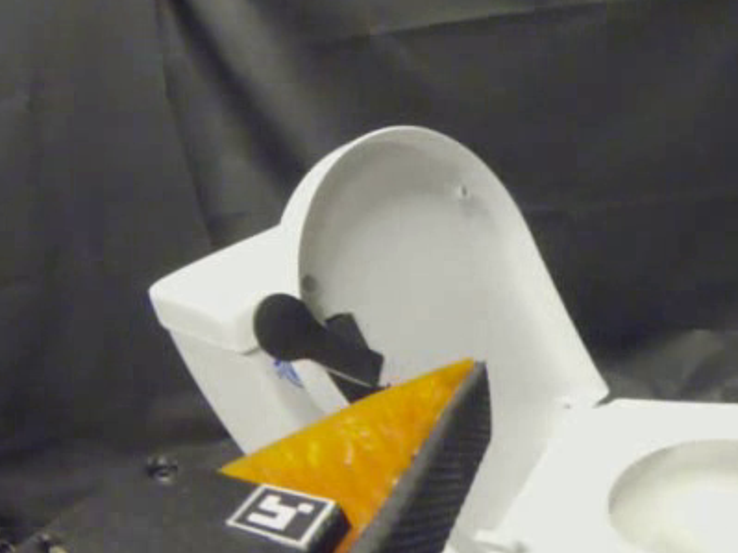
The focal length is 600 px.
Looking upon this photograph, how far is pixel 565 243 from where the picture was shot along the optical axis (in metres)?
1.003

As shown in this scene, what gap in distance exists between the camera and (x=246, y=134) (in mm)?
1231

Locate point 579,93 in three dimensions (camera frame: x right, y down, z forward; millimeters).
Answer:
(318, -323, 831)

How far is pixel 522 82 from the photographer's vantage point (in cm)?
87.1

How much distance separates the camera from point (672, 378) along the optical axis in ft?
3.296

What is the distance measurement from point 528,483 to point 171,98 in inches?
42.27

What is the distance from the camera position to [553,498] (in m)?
0.523

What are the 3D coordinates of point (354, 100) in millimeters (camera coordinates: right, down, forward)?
(-39, -356, 1060)

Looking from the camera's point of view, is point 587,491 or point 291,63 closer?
point 587,491

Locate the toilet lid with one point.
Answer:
[415, 258]

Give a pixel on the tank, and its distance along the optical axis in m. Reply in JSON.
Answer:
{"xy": [221, 331], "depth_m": 0.389}

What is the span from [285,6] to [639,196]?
2.498 ft

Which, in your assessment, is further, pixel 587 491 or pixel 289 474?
pixel 587 491

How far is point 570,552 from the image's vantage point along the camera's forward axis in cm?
45.1

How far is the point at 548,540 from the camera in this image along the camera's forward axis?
1.560ft

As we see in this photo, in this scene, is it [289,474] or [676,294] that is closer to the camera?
[289,474]

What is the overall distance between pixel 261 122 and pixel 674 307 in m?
0.884

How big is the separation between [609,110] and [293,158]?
2.048 ft

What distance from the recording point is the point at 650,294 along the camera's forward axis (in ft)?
3.189

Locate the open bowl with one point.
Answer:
(711, 498)
